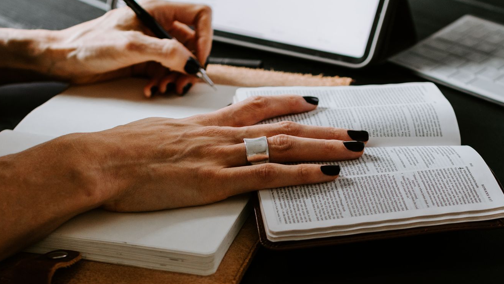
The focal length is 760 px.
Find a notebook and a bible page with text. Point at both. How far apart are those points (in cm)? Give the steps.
Notebook: pixel (128, 230), depth: about 47.7 cm
Bible page with text: pixel (387, 194), depth: about 49.0 cm
Offset across the image: about 16.5 cm
Depth offset = 49.0 - 47.7 = 1.3 cm
Straight-line distance = sqrt(offset across the image^2 + depth offset^2) = sqrt(16.5^2 + 1.3^2) = 16.6 cm
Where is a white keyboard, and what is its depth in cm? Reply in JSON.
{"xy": [487, 63], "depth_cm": 68.7}
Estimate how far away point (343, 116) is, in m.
0.565
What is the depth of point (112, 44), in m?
0.621
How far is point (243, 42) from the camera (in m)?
0.718
